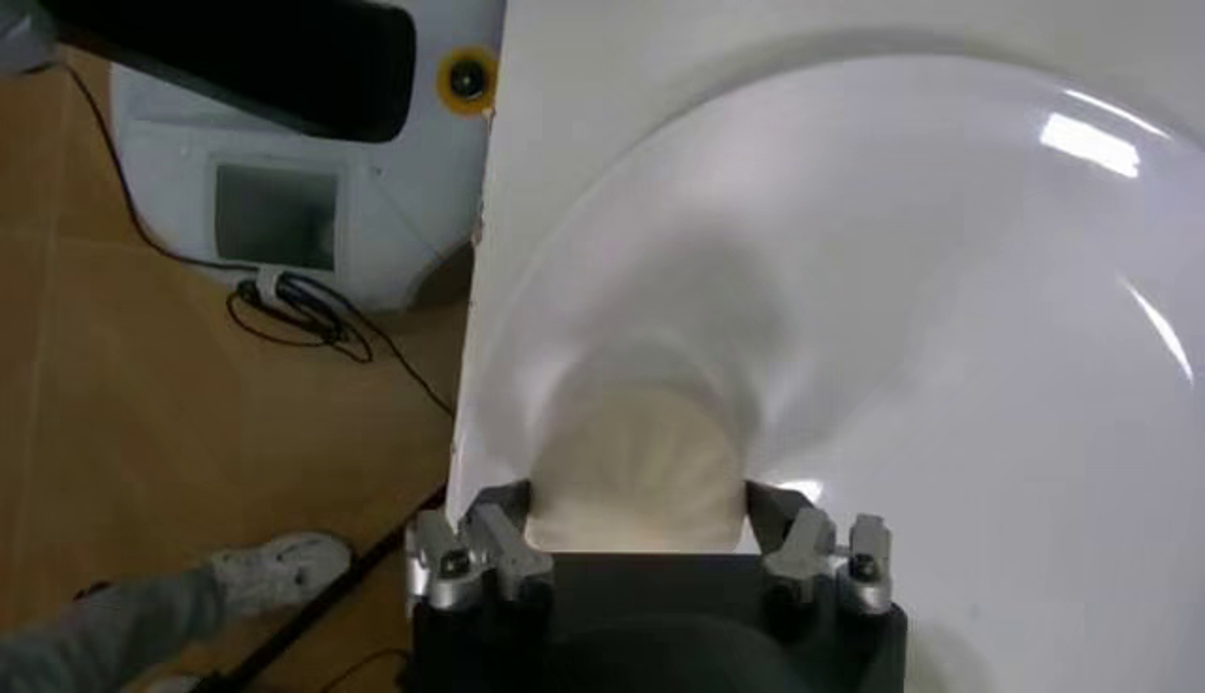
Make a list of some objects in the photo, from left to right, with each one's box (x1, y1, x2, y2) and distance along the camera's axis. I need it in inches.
- black cable: [58, 62, 454, 416]; 32.6 in
- white robot base: [111, 0, 505, 309]; 31.3 in
- black cable: [194, 486, 446, 693]; 25.3 in
- white sneaker: [209, 533, 352, 618]; 39.0 in
- large white plate: [452, 56, 1205, 693]; 9.2 in

